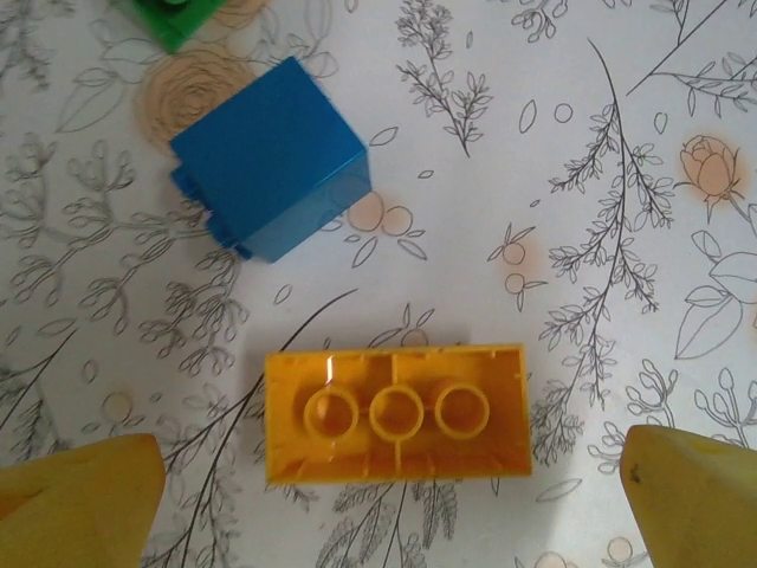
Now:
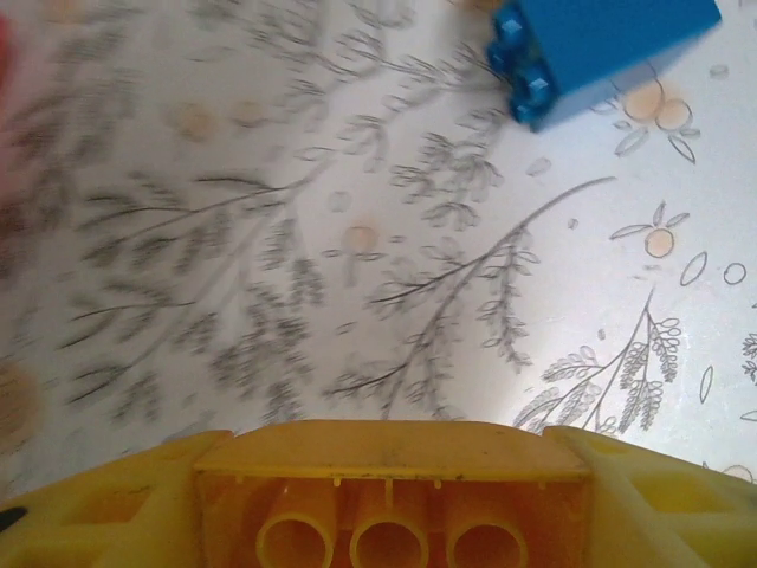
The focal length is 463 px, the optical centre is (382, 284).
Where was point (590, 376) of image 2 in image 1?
[381, 496]
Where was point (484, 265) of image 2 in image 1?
[250, 404]
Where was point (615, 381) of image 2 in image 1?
[407, 494]
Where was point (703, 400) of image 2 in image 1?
[496, 492]
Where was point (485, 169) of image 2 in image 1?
[231, 308]
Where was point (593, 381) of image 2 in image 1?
[385, 500]
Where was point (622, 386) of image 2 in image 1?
[416, 497]
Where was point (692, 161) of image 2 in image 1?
[424, 259]
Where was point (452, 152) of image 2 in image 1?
[195, 297]
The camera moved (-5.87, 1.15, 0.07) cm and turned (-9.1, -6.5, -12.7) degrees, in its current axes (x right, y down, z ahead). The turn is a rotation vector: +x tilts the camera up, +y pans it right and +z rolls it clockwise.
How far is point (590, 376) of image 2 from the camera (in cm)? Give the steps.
In image 1: (381, 496)
Lens distortion: small
Corrected for the turn = (381, 496) rotated by (9.1, 6.5, 12.7) degrees = (396, 414)
Shift in x = 396 − 590 = -194 px
Pixels from centre = 396 − 382 = 14 px
Depth = (focal length × move right − pixels from centre × move ahead) ÷ shift = (463 × (-5.87) − 14 × 0.07) ÷ (-194) = (-2717.81 − 0.98) ÷ (-194) = -2718.79 ÷ (-194) = 14.0 cm
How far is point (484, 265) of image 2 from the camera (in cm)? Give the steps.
In image 1: (250, 404)
Lens distortion: small
Corrected for the turn = (250, 404) rotated by (9.1, 6.5, 12.7) degrees = (293, 302)
Shift in x = 293 − 484 = -191 px
Pixels from centre = 293 − 382 = -89 px
Depth = (focal length × move right − pixels from centre × move ahead) ÷ shift = (463 × (-5.87) − (-89) × 0.07) ÷ (-191) = (-2717.81 − (-6.23)) ÷ (-191) = -2711.58 ÷ (-191) = 14.2 cm
